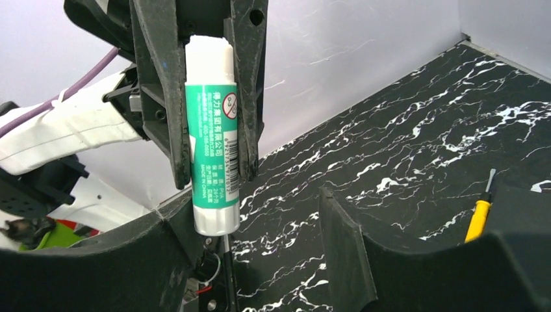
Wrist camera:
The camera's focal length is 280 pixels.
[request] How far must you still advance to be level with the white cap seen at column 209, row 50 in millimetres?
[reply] 9
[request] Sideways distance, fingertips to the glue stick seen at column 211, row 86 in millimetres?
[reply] 15 to the left
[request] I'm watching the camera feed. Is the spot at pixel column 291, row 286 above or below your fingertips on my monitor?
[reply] below
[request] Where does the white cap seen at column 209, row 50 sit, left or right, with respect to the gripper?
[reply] left
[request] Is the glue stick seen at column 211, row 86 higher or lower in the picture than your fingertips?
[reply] higher
